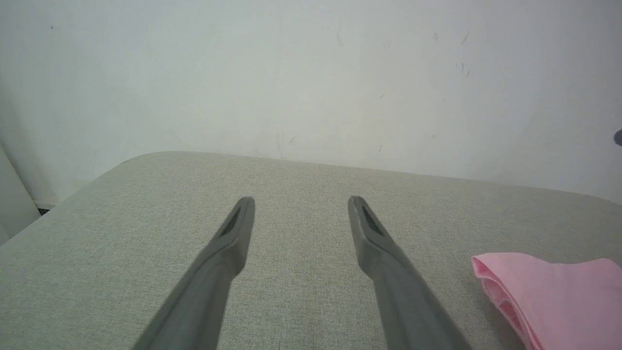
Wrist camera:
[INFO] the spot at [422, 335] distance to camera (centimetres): 5.2
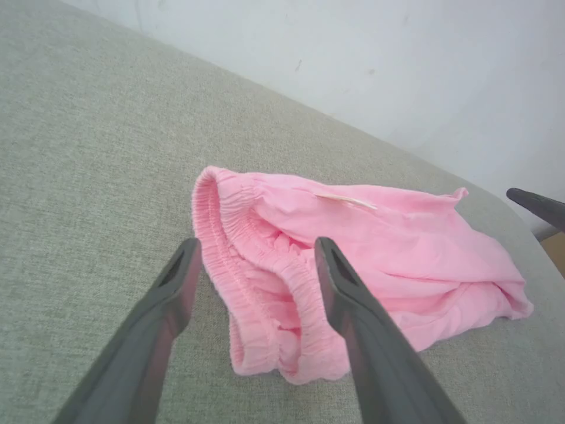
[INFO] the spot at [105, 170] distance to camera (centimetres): 16.7
